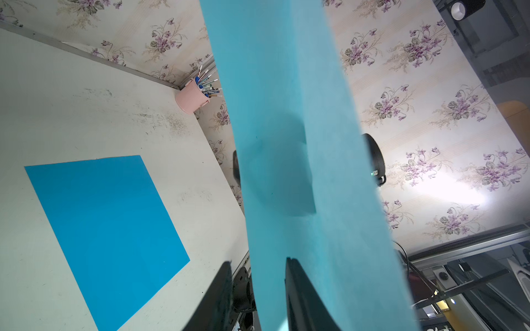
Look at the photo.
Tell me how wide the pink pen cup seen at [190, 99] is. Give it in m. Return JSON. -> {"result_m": 0.113}
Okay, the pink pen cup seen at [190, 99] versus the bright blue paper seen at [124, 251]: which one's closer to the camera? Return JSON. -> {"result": "bright blue paper"}
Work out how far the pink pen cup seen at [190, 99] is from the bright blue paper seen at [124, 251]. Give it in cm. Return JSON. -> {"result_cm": 56.1}
